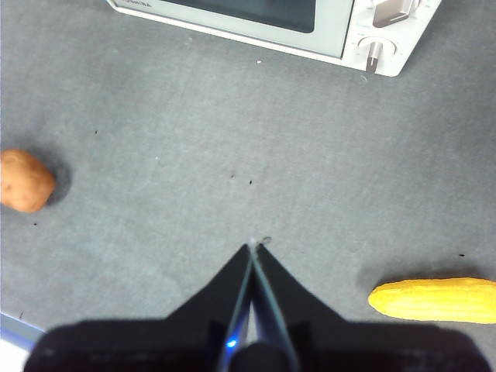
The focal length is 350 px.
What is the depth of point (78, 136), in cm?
46.4
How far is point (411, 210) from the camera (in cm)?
40.2
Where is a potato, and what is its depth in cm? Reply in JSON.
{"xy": [25, 180], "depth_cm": 41.1}
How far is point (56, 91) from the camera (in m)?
0.477
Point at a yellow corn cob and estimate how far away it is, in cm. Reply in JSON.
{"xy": [434, 301], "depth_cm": 34.9}
